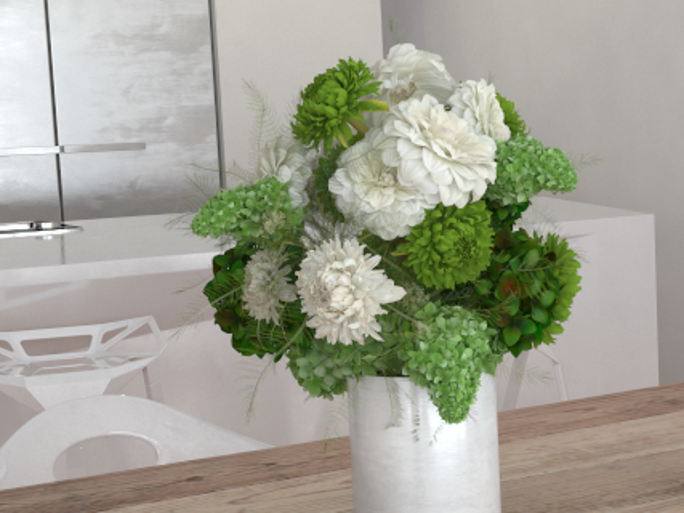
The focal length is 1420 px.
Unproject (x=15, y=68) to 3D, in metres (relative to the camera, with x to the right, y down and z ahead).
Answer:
(-1.04, -0.60, 4.69)

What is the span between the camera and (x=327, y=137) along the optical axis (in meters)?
1.13

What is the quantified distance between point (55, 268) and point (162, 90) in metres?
2.15

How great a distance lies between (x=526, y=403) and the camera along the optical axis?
3.32m

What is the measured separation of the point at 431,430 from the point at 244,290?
0.72 feet

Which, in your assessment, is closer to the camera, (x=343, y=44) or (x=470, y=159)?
(x=470, y=159)

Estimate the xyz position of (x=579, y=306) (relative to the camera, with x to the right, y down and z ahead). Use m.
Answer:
(0.57, 0.12, 3.36)

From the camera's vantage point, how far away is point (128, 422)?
227 centimetres

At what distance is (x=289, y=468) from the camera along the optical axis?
1.61 meters

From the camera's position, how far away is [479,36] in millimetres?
5080

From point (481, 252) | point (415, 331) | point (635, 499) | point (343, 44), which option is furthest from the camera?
point (343, 44)

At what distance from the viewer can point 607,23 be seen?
436 cm

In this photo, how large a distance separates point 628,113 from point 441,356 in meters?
3.31

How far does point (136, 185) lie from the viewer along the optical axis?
4.88 meters

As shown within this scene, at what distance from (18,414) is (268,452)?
1.35m

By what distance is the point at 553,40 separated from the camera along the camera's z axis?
465 cm

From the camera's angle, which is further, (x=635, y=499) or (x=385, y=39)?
(x=385, y=39)

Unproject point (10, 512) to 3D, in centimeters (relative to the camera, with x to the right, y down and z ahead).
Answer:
(-34, 26, 149)

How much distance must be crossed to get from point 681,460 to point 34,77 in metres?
3.56

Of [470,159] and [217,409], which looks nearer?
[470,159]

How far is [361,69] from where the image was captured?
1140 mm

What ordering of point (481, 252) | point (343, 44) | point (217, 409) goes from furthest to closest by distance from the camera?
1. point (343, 44)
2. point (217, 409)
3. point (481, 252)

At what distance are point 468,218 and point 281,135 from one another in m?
0.17
